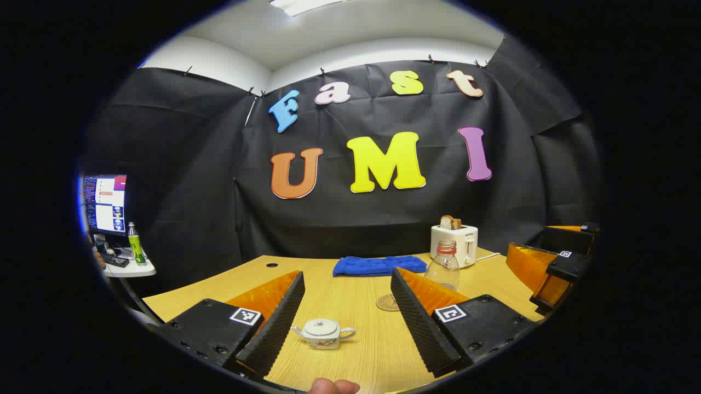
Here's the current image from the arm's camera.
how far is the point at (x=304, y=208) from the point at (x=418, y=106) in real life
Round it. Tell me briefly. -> About 32 inches apart.
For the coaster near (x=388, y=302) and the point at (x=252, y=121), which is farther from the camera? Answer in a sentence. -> The point at (x=252, y=121), it's more distant.
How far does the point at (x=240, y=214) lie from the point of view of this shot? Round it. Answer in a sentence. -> I'd say 34 inches.
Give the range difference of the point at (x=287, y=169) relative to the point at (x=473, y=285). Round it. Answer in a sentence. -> The point at (x=287, y=169) sits 21 inches further back.
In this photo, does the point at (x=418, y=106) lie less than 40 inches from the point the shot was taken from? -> Yes
